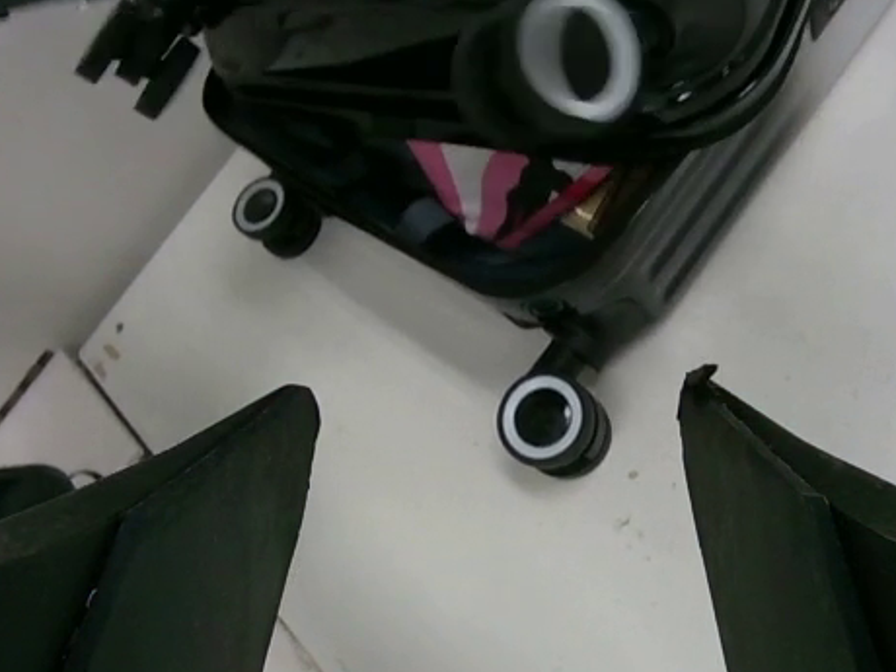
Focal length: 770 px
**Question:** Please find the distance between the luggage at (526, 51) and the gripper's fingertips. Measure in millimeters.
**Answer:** 167

